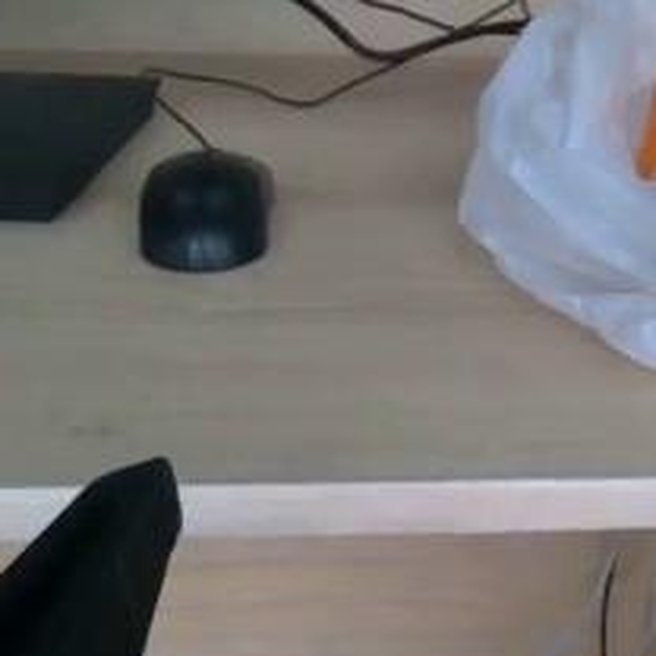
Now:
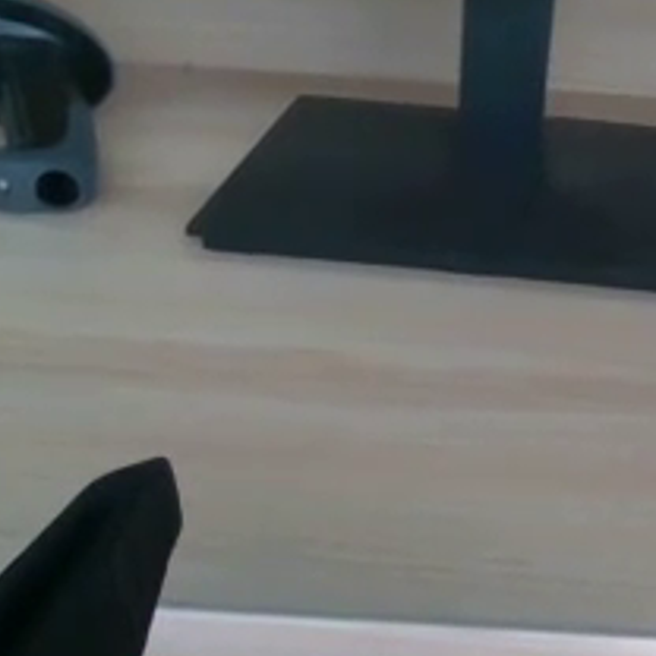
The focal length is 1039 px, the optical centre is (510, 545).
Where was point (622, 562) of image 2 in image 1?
out of view
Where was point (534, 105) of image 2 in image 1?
out of view
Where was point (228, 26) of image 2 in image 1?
out of view
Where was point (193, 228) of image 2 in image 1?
out of view
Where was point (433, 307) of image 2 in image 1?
out of view
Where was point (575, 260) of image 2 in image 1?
out of view
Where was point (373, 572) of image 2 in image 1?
out of view
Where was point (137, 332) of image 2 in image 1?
out of view
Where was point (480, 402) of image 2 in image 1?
out of view
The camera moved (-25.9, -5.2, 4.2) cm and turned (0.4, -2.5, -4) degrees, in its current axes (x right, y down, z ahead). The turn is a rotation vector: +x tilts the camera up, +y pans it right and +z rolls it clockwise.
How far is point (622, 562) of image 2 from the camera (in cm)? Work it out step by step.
In image 1: out of view, so can't triangulate
Estimated depth ≈ 27.0 cm
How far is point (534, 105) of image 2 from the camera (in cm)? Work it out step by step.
In image 1: out of view, so can't triangulate
Estimated depth ≈ 46.3 cm
